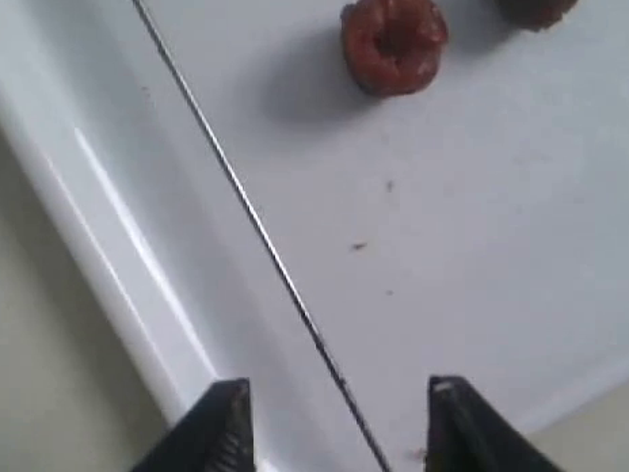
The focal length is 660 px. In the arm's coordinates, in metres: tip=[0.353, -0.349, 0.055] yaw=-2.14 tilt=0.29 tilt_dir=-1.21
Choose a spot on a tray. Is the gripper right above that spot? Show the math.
Tray: at (532, 225)
Where the gripper would land: (297, 335)
Offset right in the picture ~ 0.067 m
Offset up in the picture ~ 0.029 m
Picture right, in the arm's axes = (cos(yaw), sin(yaw)) = (cos(-2.14), sin(-2.14)) = (-0.539, -0.842)
Picture up, in the arm's axes = (-sin(yaw), cos(yaw)) = (0.842, -0.539)
Move = offset right * picture right + offset up * picture up = 0.067 * (-0.539, -0.842) + 0.029 * (0.842, -0.539) = (-0.012, -0.072) m
Goal = tip + move = (0.353, -0.349) + (-0.012, -0.072) = (0.341, -0.421) m
Distance to move = sqrt((-0.012)**2 + (-0.072)**2) = 0.073 m
Lined up (within 0.02 m)? 0.073 >= 0.02, so no
